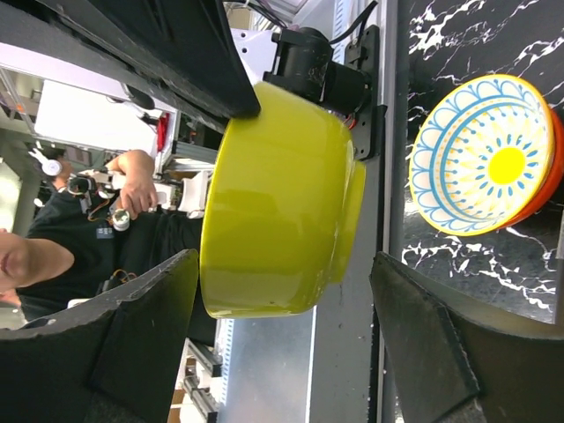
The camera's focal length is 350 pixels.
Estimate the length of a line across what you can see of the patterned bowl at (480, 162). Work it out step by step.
Real size ≈ 11.8 cm
Edges: (422, 214), (540, 96)
Size in pixels = √((540 − 422)² + (214 − 96)²) = 167 px
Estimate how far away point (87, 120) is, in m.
2.90
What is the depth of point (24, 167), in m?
3.95
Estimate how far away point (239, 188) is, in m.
0.11
